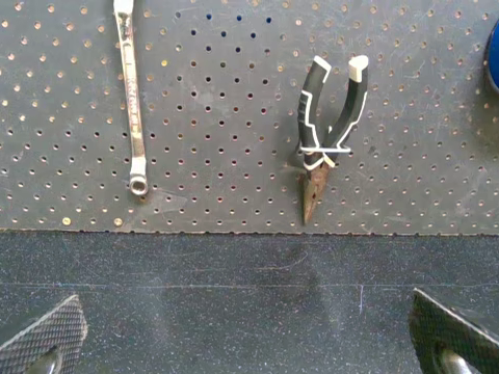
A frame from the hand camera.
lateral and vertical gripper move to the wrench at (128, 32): 11 cm left, 7 cm up
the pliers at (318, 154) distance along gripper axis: 22 cm
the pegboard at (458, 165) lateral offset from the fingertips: 21 cm right
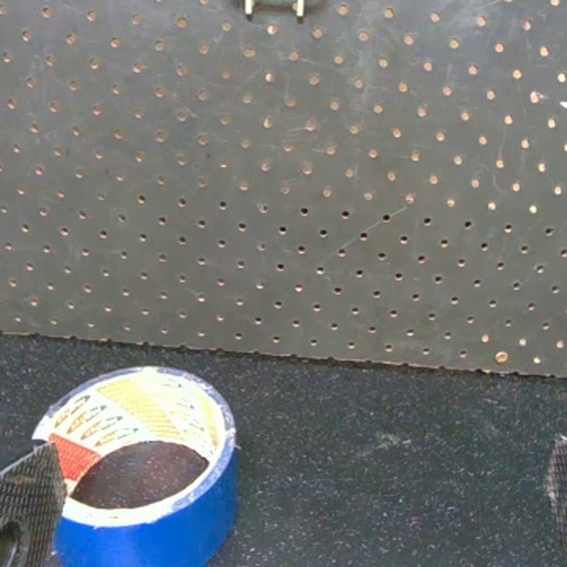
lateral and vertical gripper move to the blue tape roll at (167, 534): 6 cm left, 11 cm down
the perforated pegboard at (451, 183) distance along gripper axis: 23 cm
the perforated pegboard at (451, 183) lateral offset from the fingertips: 8 cm right
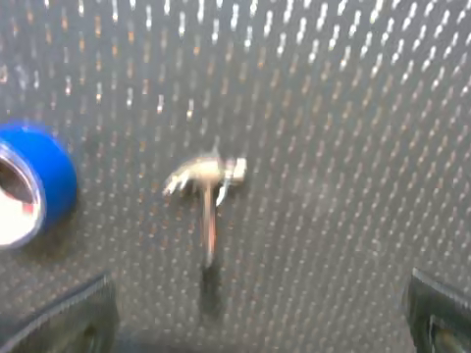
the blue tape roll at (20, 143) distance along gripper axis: 16 cm
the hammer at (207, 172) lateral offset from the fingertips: 5 cm left
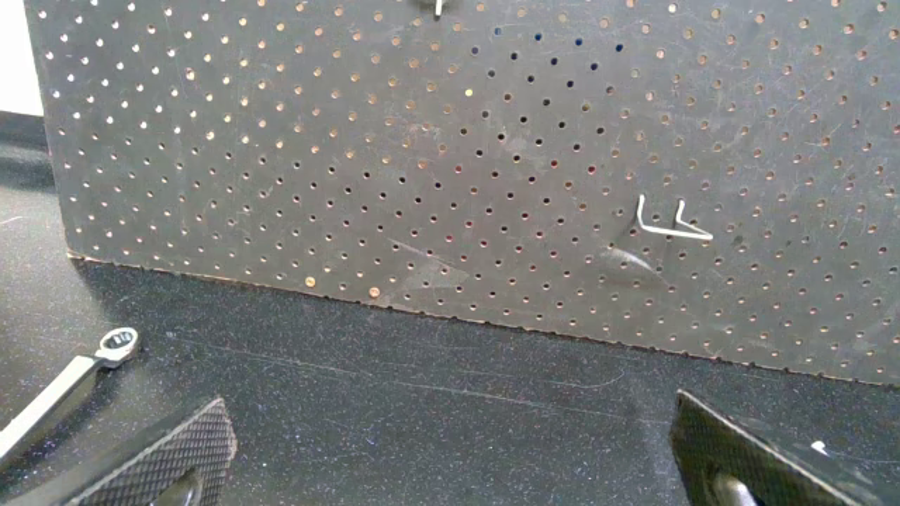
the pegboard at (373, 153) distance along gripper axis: 25 cm
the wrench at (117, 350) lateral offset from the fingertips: 22 cm left
